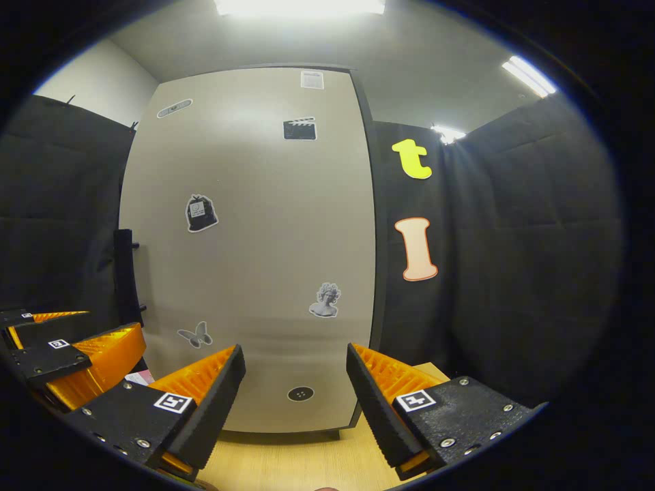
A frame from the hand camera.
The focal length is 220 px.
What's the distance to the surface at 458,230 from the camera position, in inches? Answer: Roughly 34.9 inches from the viewpoint.
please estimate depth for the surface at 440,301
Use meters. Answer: About 0.830 meters from the camera.
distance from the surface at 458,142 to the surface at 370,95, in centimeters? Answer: Estimated: 66.9 centimeters.
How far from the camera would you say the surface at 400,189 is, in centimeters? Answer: 94.5 centimeters from the camera.
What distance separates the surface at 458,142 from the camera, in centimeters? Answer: It's about 92.5 centimeters away.
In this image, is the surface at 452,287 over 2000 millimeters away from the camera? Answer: Nope.
